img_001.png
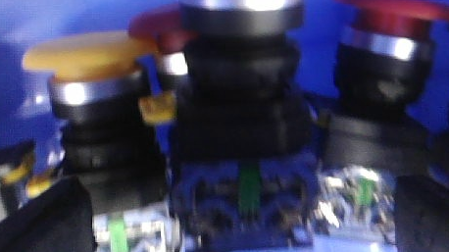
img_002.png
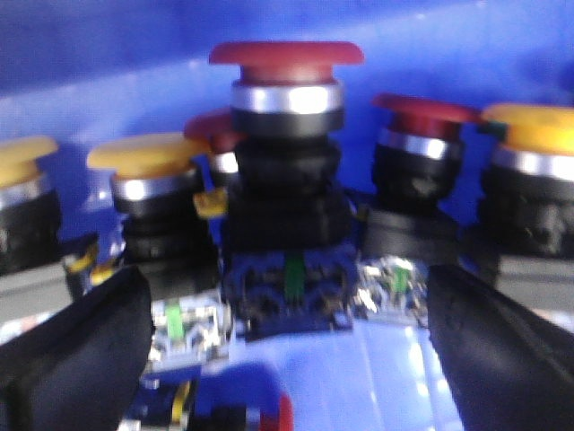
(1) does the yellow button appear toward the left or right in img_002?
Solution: left
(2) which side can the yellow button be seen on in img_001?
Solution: left
